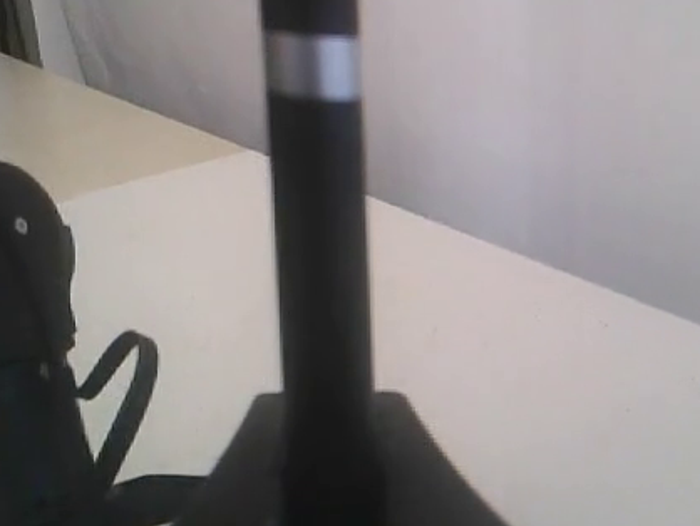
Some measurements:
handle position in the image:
(313, 206)
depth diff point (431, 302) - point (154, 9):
-31.0 in
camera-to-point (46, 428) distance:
10.2 in
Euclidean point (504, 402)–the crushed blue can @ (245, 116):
no crushed blue can in this image
